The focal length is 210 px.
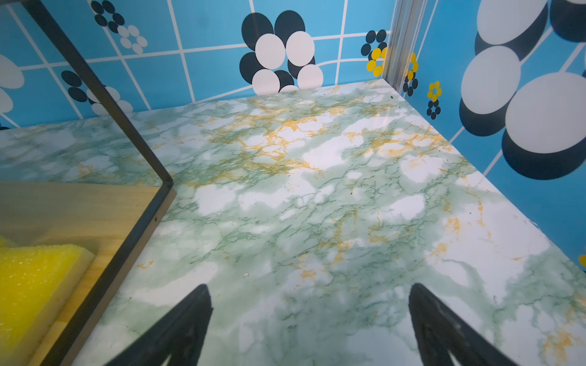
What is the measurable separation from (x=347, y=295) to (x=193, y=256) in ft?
0.456

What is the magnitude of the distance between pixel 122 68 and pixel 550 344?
0.604m

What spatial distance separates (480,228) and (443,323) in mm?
174

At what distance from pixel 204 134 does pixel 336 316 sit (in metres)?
0.286

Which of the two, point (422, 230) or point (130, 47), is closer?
point (422, 230)

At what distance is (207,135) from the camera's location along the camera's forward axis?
1.008 feet

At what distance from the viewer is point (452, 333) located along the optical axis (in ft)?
0.208

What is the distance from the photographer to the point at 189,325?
0.268ft

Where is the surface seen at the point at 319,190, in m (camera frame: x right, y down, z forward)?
(0.011, 0.013, 0.232)

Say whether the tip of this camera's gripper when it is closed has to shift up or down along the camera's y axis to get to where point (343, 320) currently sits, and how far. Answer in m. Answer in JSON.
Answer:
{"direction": "down", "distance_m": 0.048}

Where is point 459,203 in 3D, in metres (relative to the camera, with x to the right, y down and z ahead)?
(0.156, 0.025, 0.214)

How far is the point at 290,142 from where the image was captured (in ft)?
0.949

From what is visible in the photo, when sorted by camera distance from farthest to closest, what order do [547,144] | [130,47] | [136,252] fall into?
1. [130,47]
2. [547,144]
3. [136,252]

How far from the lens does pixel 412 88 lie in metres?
0.417

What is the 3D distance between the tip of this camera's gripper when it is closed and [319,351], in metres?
0.076

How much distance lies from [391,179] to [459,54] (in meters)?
0.230

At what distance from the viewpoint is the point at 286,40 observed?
0.376 meters

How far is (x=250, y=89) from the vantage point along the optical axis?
0.418 meters

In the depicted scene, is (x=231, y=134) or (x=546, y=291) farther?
(x=231, y=134)

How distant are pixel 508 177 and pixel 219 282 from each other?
0.358 m

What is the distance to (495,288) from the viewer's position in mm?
161

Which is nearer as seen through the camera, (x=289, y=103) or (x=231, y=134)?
(x=231, y=134)

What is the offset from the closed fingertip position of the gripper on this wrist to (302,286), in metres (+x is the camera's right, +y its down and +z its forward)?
(-0.005, 0.032, 0.072)

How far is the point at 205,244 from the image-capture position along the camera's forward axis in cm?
19.3

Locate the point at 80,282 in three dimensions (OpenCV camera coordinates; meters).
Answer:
(-0.182, 0.077, 0.162)

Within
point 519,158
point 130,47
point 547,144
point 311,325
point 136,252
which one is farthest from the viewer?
point 130,47

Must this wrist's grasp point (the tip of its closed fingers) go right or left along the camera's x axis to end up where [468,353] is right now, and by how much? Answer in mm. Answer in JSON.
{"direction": "right", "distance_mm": 45}
